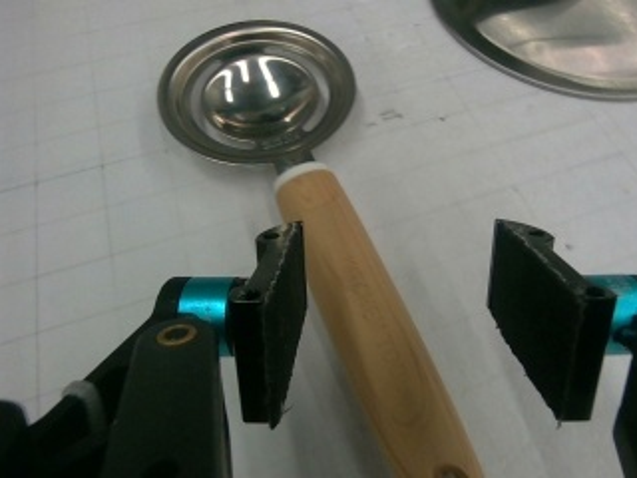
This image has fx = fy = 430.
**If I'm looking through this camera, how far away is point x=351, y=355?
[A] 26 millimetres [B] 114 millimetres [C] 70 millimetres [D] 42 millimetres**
[B]

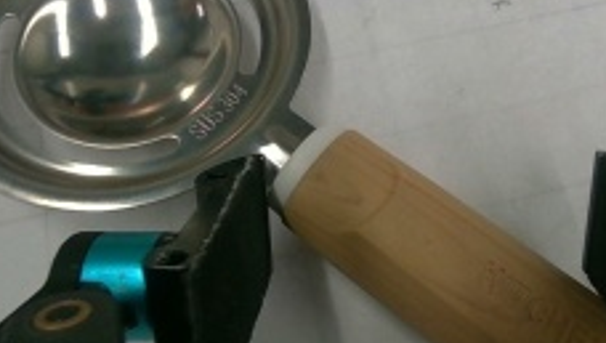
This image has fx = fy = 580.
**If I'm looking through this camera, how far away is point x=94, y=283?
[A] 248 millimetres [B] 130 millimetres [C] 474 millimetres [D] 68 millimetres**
[D]

